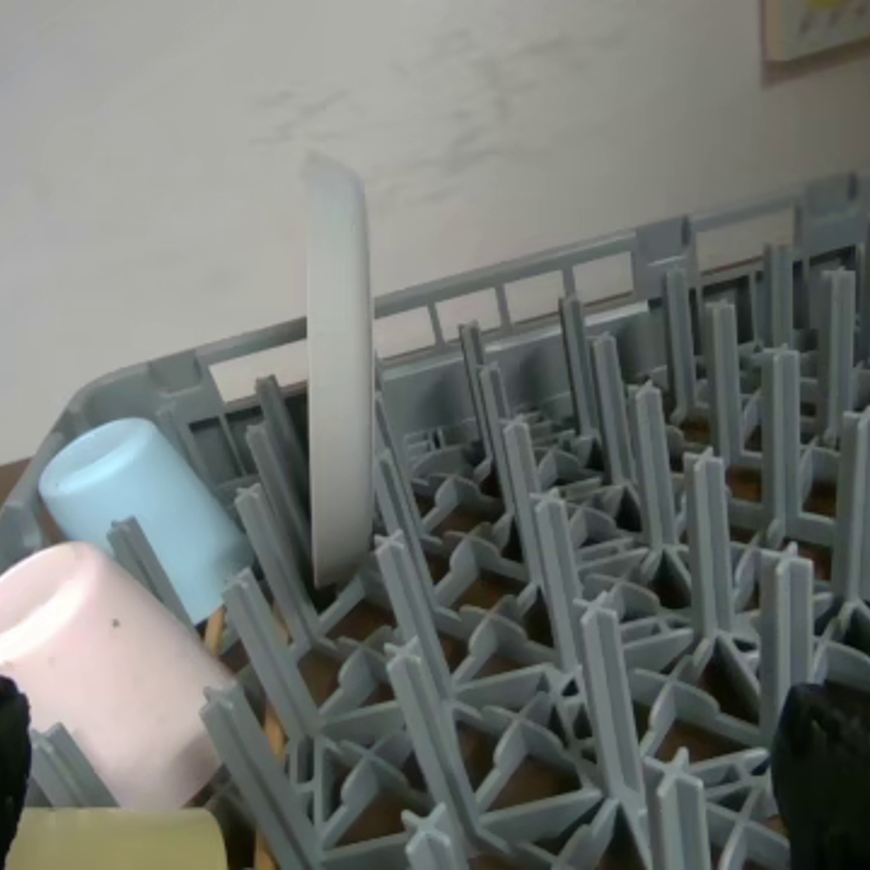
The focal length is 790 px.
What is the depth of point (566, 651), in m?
0.285
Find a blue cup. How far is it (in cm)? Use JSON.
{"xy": [117, 474], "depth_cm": 34.0}
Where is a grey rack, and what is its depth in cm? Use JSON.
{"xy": [847, 503], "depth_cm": 28.5}
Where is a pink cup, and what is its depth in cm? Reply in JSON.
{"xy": [68, 629], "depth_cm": 25.3}
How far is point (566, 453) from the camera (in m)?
0.421
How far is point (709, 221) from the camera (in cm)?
43.2
